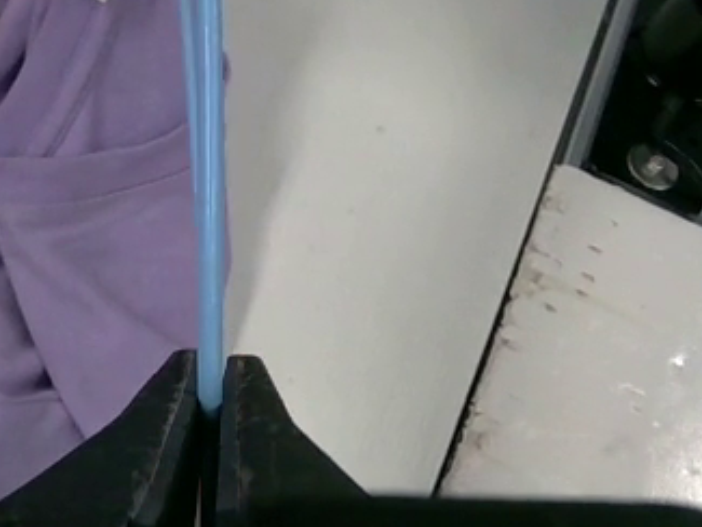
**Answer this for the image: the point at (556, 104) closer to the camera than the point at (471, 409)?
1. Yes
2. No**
2. No

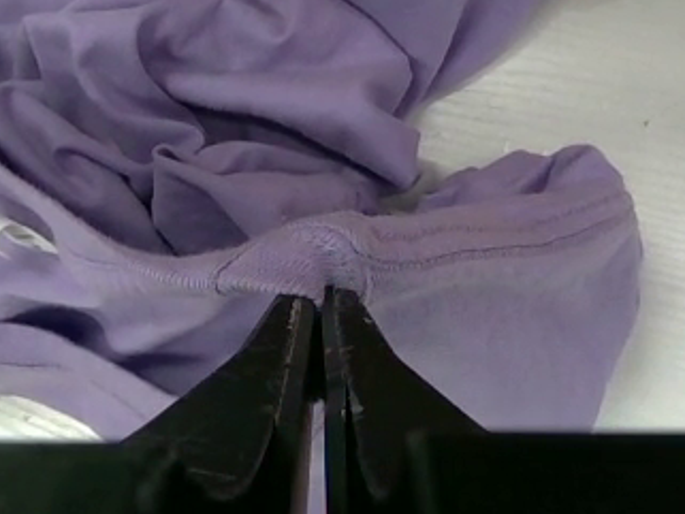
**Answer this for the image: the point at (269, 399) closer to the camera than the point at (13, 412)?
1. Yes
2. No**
1. Yes

